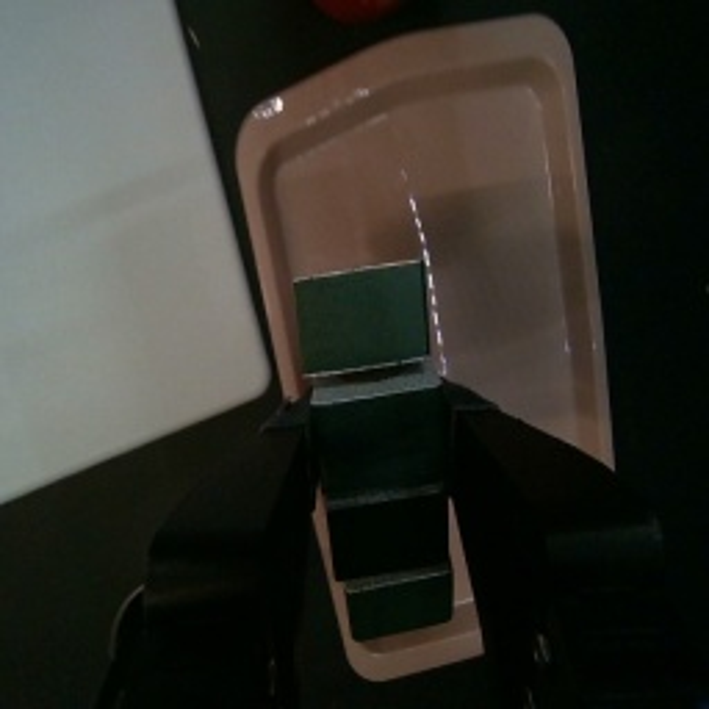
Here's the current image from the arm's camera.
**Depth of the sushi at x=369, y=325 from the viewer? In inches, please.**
Approximately 4.6 inches.

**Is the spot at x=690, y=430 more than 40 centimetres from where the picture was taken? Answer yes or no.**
No.

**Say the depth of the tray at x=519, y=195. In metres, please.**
Looks like 0.203 metres.

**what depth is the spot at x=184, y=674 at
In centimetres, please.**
That's 6.6 centimetres.

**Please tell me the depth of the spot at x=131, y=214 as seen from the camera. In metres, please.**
The depth is 0.186 metres.

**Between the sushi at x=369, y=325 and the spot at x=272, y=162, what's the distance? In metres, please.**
The distance is about 0.097 metres.

